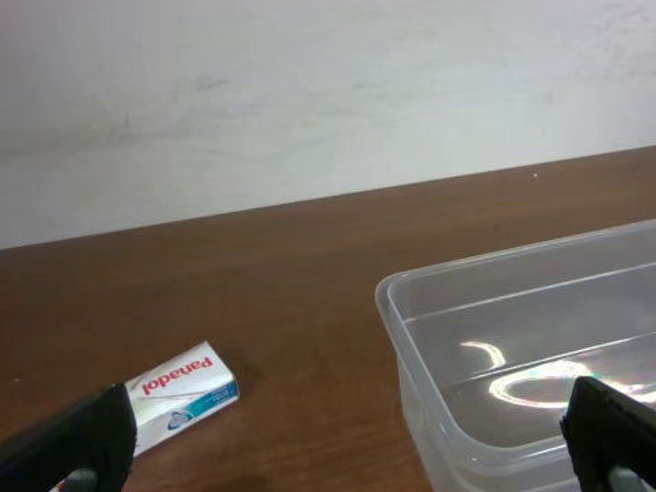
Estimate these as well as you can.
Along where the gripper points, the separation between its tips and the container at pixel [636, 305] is 8 inches.
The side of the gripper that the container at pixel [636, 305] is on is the right.
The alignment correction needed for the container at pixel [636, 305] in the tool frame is 8 inches to the right and 4 inches down.
